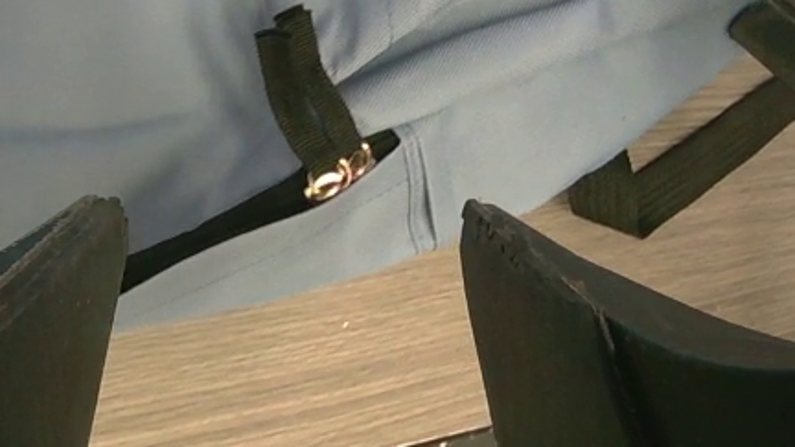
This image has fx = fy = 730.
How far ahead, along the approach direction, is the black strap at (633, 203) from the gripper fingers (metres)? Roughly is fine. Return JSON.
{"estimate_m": 0.09}
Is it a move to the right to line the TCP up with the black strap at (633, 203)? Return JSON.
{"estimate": true}
